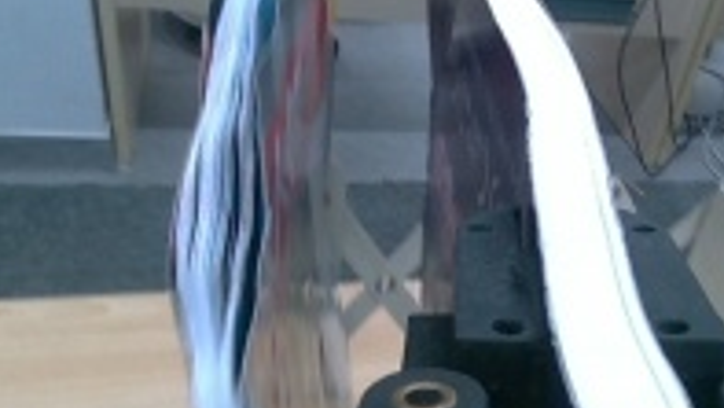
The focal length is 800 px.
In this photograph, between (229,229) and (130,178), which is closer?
(229,229)

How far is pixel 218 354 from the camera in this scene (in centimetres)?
9.6

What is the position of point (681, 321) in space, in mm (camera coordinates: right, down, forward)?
(32, 12, 77)

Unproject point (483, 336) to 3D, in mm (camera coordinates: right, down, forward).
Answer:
(12, 13, 78)

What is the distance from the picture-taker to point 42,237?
1487mm

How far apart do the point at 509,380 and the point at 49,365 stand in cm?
41.1

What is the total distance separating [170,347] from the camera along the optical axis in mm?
459

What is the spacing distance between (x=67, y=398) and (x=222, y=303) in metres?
0.361

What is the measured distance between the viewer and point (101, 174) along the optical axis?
1.650m

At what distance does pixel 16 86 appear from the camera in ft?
5.073

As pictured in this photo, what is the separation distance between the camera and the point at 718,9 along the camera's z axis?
163.2cm

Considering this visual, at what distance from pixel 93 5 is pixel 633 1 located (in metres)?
1.036

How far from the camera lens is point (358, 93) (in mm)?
2006

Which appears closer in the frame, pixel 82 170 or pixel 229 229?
pixel 229 229

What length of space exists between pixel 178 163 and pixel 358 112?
0.453 m

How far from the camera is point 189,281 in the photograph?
102 millimetres

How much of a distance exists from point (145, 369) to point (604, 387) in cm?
40.8

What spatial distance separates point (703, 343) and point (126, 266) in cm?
143.9

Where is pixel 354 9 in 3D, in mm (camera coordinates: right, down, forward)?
(-8, -371, 1553)

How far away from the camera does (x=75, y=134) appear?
162.1cm
